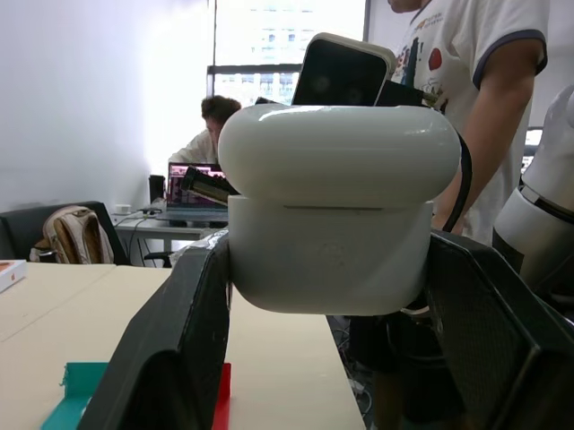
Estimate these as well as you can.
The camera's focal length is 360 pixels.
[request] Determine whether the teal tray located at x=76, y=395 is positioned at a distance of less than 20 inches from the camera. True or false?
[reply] true
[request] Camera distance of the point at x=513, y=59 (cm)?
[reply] Approximately 57.7 centimetres.
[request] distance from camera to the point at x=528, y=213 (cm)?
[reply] 26.3 centimetres or so.
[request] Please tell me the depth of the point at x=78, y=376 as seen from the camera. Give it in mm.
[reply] Estimated at 324 millimetres.
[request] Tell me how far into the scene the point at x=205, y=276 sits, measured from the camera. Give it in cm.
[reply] I'd say 7.4 centimetres.
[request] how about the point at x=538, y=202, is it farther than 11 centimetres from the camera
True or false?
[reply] true
